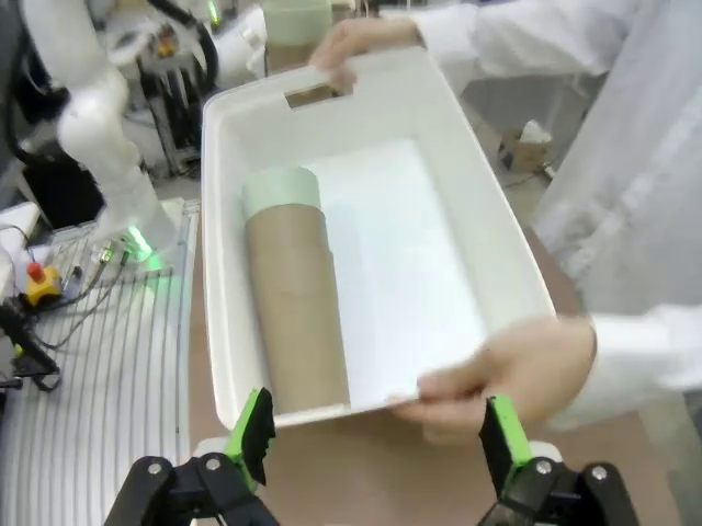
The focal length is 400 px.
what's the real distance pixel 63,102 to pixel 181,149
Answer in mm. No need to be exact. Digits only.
992

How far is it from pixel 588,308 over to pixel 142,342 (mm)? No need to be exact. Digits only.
816

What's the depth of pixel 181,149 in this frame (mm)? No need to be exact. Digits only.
2358

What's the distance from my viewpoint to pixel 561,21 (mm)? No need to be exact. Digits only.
382

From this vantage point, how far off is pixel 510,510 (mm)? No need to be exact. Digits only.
75

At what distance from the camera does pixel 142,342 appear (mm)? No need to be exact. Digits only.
683

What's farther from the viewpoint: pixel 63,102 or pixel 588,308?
pixel 63,102

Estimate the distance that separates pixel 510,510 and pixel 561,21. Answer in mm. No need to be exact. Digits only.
546

